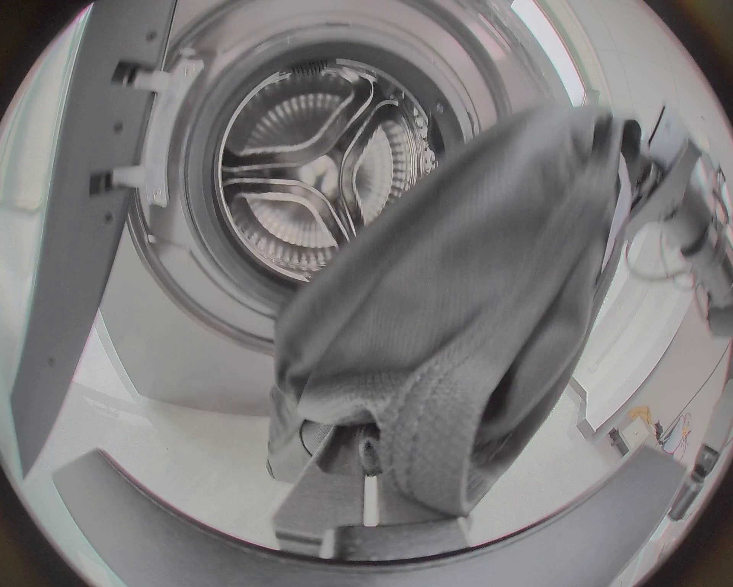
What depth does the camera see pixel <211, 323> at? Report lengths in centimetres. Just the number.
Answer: 20.1
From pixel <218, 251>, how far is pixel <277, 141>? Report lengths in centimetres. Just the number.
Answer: 32.1
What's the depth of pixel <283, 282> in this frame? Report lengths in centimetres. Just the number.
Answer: 25.9
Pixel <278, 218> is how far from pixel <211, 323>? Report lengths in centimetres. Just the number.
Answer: 30.6
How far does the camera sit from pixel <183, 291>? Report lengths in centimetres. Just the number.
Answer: 17.3
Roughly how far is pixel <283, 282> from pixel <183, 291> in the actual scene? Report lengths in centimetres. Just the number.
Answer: 12.6
